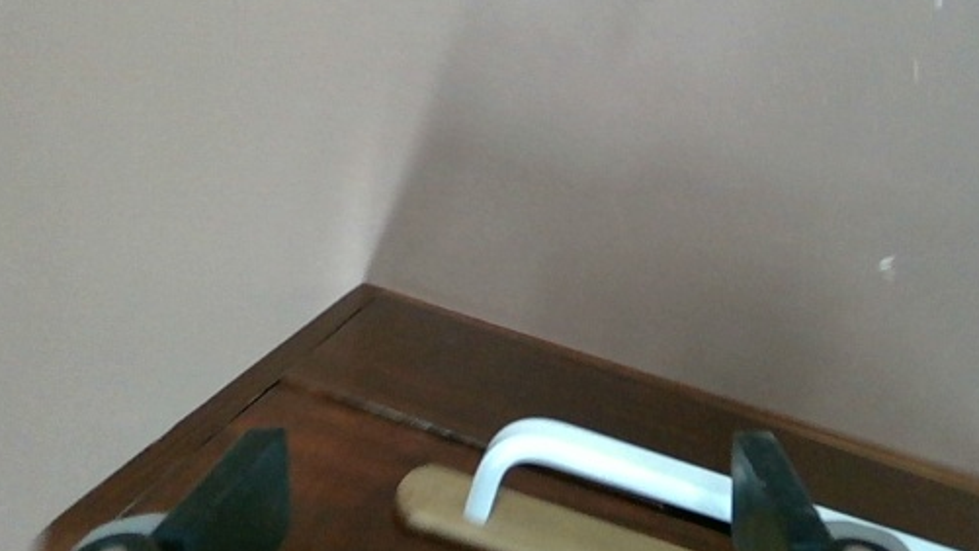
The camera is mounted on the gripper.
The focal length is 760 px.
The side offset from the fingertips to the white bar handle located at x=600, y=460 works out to 1 inch to the right.
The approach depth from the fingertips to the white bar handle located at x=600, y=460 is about 2 inches.
